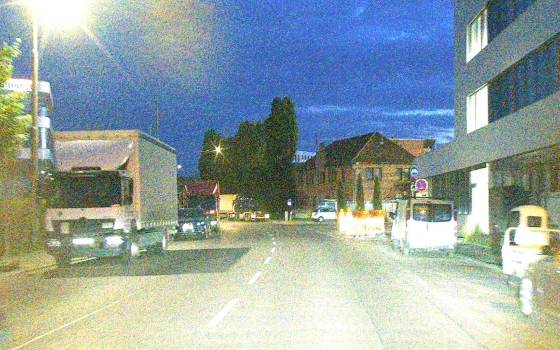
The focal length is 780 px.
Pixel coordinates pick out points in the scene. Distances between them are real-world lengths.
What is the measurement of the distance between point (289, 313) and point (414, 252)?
15729 mm

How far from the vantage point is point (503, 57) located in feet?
105

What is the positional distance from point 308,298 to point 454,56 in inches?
1230

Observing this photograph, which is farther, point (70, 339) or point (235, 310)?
point (235, 310)

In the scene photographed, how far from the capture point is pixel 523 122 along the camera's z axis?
28.9 m

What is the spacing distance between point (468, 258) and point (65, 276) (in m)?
13.1

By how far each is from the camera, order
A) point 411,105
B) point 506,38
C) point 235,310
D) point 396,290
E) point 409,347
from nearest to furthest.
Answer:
point 409,347 → point 235,310 → point 396,290 → point 506,38 → point 411,105

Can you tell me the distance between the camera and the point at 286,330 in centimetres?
1010

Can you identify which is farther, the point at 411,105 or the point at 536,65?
the point at 411,105

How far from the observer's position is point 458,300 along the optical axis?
13813mm

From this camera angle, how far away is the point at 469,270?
21038 millimetres

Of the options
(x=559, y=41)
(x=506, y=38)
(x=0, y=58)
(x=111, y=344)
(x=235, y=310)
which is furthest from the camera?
(x=506, y=38)

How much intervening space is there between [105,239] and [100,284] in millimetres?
4110

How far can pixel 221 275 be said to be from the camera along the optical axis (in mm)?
19453

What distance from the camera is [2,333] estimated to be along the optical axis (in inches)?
229

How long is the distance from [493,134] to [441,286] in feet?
61.0

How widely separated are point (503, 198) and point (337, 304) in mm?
19721

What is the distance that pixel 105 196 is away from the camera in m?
24.0

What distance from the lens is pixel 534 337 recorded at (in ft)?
31.4

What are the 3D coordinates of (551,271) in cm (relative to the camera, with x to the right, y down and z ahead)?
(372, 126, 1040)

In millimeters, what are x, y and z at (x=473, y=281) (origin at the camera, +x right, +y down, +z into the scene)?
(4496, 2353, 17730)

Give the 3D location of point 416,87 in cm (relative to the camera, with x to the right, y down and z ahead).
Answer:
(676, -419, 3854)

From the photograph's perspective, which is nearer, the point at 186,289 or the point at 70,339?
the point at 70,339
